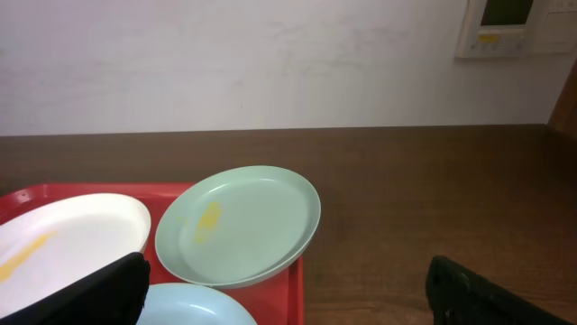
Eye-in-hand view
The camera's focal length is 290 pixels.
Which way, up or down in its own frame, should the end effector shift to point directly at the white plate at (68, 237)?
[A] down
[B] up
A
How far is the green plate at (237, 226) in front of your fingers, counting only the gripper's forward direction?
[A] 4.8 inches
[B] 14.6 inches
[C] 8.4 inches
C
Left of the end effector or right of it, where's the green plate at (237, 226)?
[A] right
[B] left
B
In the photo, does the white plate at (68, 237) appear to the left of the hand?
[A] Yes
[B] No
A
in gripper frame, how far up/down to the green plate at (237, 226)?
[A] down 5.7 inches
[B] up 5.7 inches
A
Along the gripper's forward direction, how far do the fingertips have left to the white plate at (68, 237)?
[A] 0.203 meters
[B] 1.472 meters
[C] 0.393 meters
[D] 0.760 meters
A
